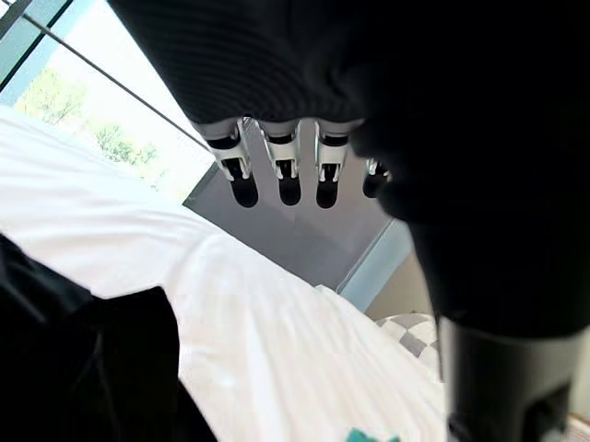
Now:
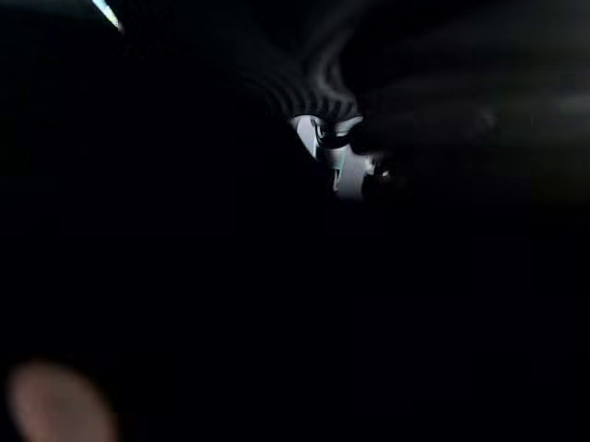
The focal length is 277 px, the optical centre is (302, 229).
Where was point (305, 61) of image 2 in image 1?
moved
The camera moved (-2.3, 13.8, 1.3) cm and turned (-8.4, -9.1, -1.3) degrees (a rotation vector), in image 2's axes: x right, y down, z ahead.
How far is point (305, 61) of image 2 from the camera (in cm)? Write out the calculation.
Same point in image 1: it moved, so can't triangulate
Depth ≈ 6.3 cm
